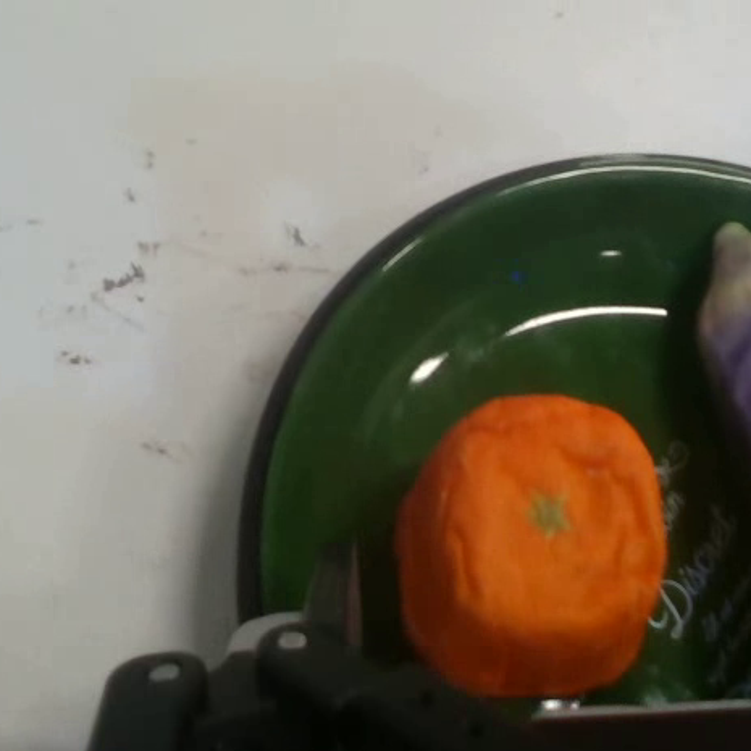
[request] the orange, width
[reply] 59 millimetres
